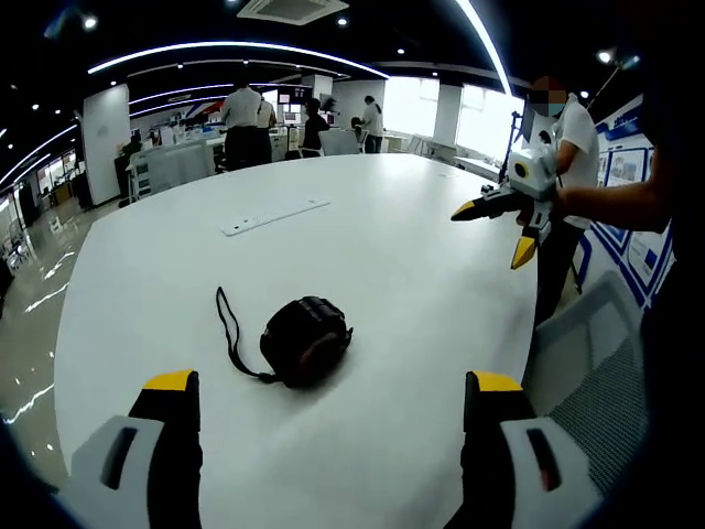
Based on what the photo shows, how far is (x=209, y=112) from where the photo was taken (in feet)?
15.209

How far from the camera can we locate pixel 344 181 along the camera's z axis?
0.855 metres

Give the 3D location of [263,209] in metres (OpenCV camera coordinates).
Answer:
(-0.206, -0.155, 0.571)

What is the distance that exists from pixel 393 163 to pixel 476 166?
281.3cm

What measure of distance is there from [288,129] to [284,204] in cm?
341.3

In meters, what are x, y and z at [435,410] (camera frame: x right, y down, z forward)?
(0.099, 0.150, 0.203)

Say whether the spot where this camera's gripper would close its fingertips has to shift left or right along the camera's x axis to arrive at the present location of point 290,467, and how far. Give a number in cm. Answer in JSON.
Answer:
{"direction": "left", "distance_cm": 5.0}

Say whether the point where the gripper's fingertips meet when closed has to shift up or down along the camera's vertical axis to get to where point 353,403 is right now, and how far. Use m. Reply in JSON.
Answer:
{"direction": "down", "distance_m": 0.078}

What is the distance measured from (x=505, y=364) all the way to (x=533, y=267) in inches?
15.41

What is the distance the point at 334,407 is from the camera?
0.674ft

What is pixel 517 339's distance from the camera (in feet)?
0.922

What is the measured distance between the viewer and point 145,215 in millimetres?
538

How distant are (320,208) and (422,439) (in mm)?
553

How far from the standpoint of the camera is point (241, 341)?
0.257 meters

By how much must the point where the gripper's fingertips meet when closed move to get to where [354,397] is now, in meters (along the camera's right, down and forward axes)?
(0.008, 0.073, 0.100)

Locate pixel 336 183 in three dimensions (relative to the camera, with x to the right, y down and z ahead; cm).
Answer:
(-2.4, -31.5, 81.5)

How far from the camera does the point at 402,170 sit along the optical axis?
1.199 m

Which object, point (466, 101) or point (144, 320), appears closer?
point (144, 320)

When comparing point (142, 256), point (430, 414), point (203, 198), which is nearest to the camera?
point (430, 414)

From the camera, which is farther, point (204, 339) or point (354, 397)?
point (204, 339)

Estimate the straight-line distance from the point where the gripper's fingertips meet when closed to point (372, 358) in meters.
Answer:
0.152

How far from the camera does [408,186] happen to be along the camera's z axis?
894 millimetres

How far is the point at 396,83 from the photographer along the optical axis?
4.974 m

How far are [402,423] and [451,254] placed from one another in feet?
1.256

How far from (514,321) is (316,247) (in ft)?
1.282

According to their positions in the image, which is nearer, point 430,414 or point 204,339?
point 430,414

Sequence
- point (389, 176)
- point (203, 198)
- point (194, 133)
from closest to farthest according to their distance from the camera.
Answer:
1. point (203, 198)
2. point (389, 176)
3. point (194, 133)
